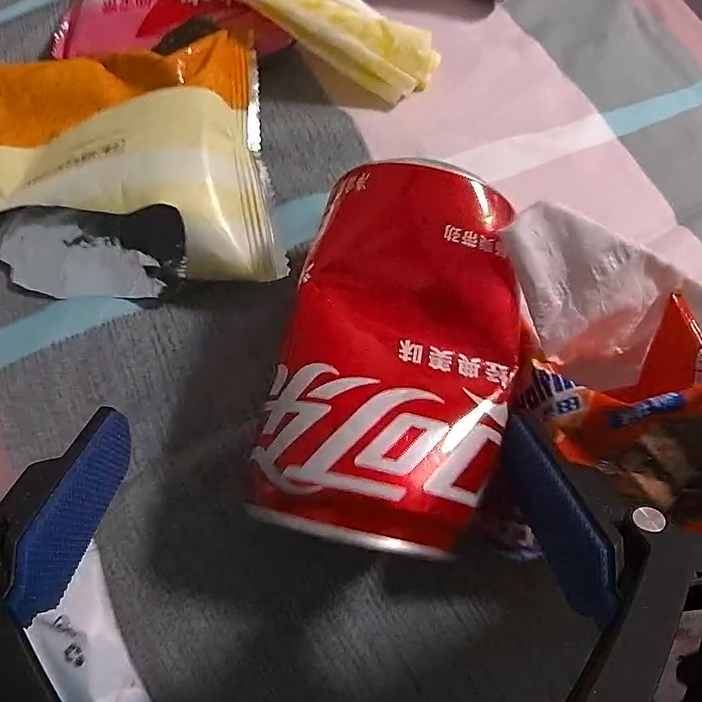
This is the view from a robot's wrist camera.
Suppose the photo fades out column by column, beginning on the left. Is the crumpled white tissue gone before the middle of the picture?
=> no
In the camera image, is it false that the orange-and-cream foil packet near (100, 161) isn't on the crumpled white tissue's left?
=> yes
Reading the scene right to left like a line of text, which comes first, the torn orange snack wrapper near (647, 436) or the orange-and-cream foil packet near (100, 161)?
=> the torn orange snack wrapper
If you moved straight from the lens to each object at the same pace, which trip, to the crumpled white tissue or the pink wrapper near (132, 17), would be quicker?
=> the crumpled white tissue
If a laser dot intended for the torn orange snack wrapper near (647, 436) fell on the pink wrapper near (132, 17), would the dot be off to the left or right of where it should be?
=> left
